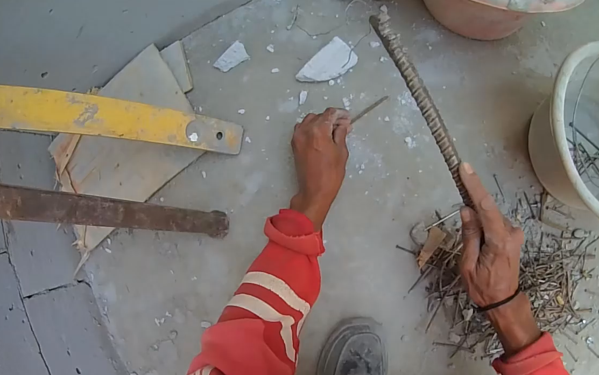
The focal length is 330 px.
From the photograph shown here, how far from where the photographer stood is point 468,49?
480 millimetres

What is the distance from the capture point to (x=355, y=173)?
0.508 meters

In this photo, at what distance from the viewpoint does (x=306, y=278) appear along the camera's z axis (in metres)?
0.381

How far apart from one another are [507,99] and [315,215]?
0.378 meters

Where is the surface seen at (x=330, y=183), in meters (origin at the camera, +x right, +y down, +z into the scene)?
(0.041, -0.005, 0.440)

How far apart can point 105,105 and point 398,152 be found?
0.423 metres

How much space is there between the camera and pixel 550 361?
246mm

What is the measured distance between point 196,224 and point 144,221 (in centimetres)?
10.0

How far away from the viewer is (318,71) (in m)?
0.502

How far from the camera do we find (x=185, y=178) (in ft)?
1.884

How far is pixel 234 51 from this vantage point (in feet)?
1.753

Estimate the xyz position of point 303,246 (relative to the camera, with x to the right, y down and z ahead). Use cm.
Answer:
(0.4, 6.8, 38.2)

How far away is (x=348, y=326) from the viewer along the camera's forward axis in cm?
46.2

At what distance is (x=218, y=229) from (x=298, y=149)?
0.191 meters

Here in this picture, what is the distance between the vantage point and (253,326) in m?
0.303

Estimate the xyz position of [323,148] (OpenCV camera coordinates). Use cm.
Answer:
(3.0, -5.2, 43.4)

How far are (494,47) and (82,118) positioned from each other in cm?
63.4

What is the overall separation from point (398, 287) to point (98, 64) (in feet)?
2.229
